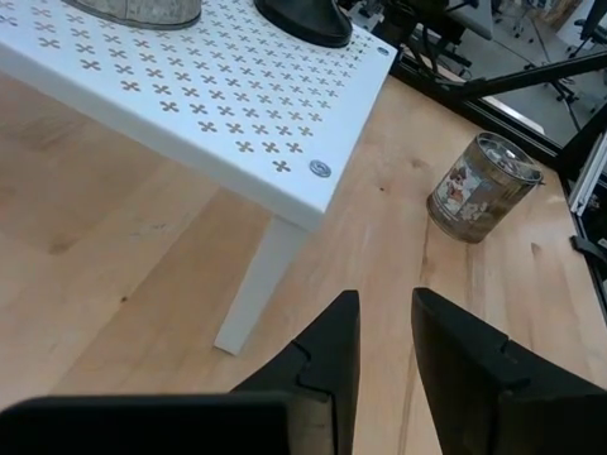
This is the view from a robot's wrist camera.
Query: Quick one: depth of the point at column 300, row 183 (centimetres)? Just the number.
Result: 15.9
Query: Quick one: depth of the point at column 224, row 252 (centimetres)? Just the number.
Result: 29.8
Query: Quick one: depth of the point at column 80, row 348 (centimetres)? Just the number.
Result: 22.4
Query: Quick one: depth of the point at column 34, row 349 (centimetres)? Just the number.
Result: 21.7
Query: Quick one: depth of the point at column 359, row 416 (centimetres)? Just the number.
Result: 25.1
